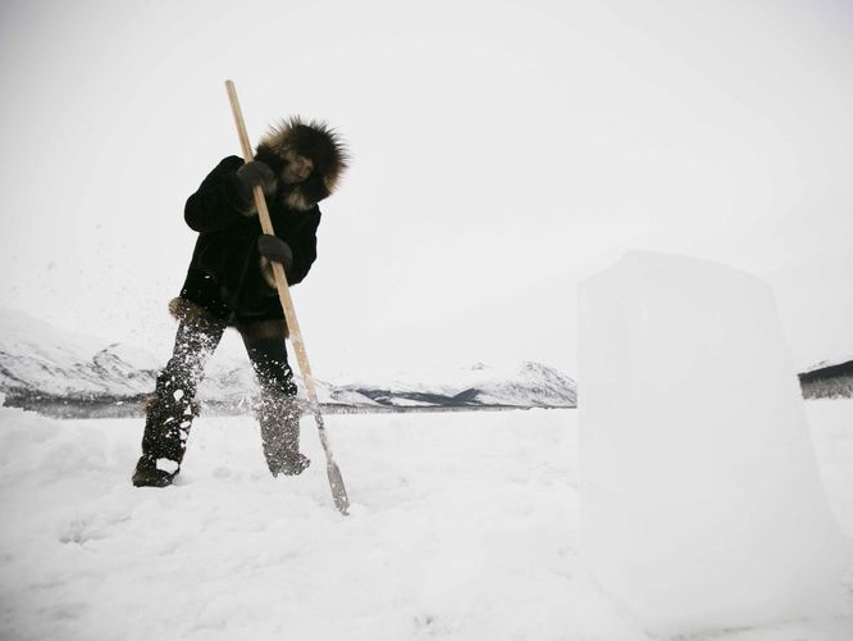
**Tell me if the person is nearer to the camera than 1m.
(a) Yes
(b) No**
(b) No

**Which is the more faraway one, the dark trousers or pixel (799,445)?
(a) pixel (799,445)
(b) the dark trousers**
(b) the dark trousers

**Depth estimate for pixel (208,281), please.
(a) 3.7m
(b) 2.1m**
(b) 2.1m

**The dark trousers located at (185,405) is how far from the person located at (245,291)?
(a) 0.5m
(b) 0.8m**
(a) 0.5m

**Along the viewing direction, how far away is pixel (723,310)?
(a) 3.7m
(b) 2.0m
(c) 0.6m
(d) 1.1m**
(d) 1.1m

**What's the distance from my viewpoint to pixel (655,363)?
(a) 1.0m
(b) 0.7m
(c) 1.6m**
(a) 1.0m

